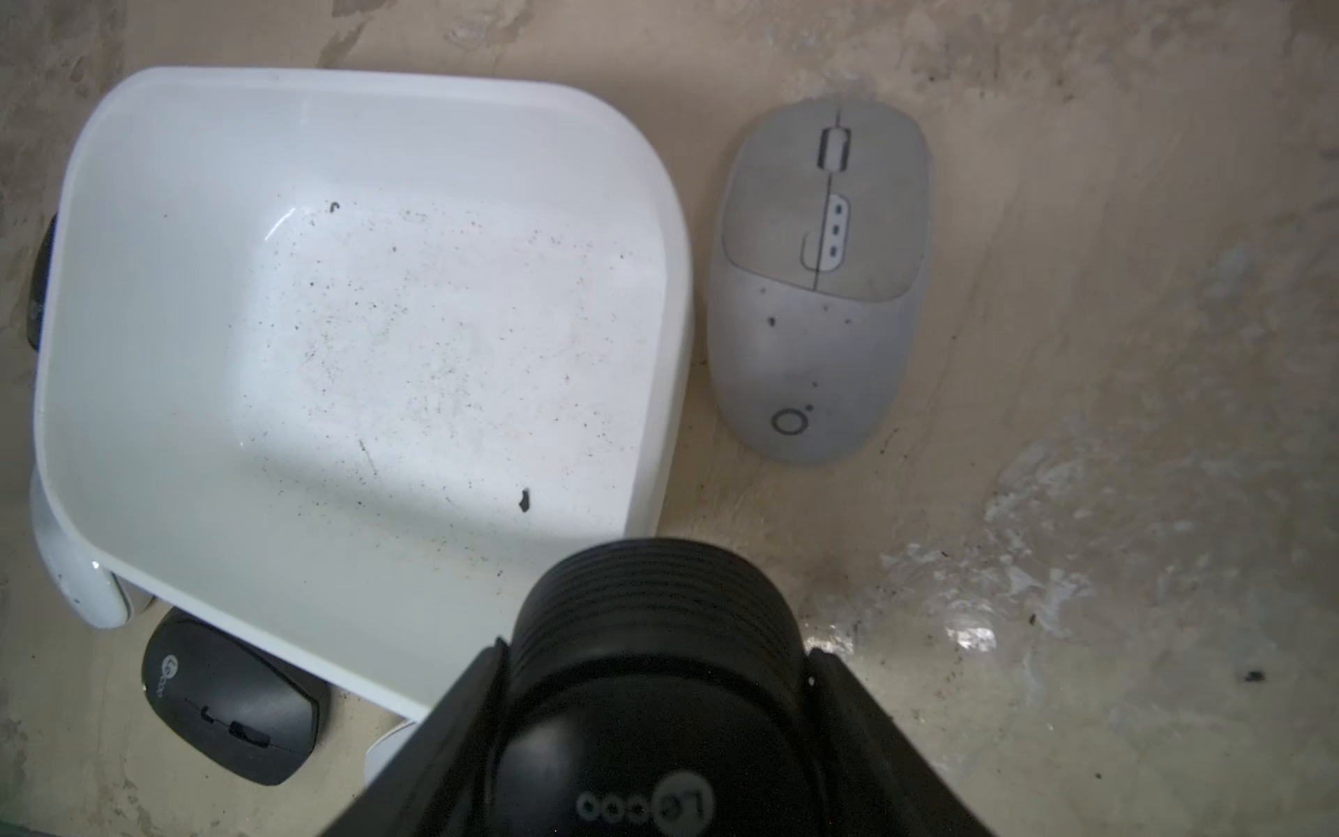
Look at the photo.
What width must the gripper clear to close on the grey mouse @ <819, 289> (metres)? Approx. 0.061 metres
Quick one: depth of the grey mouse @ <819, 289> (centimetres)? Approx. 13.1 centimetres
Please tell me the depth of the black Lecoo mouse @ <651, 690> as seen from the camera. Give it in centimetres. Approx. 7.1 centimetres
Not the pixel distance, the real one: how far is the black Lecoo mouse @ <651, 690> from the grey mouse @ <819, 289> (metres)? Approx. 0.104 metres
